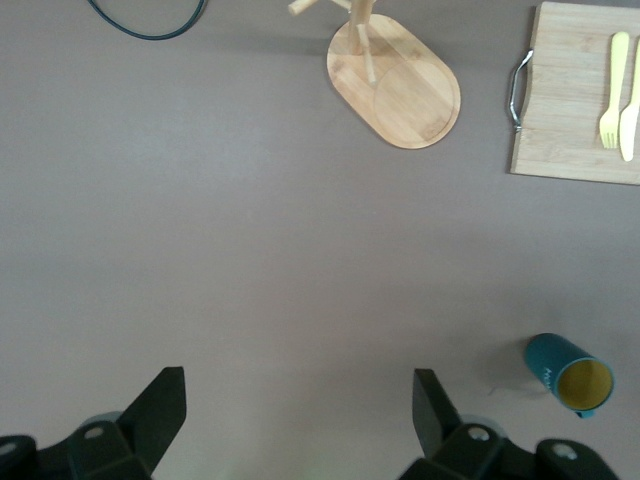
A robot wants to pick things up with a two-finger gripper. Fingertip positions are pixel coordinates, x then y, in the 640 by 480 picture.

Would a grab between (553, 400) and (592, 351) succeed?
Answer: Yes

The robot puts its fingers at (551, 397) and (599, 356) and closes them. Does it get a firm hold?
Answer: Yes

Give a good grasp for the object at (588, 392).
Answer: [[552, 398], [595, 353]]

